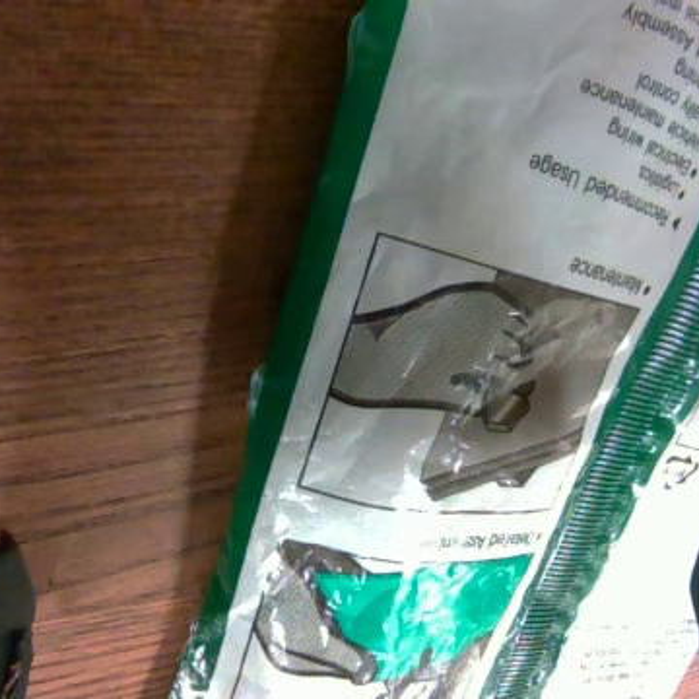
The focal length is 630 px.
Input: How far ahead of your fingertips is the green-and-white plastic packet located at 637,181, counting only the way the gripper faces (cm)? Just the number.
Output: 2.3
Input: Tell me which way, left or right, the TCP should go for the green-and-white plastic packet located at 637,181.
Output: right
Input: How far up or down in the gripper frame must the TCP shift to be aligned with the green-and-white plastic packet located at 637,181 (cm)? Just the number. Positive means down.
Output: -5.4
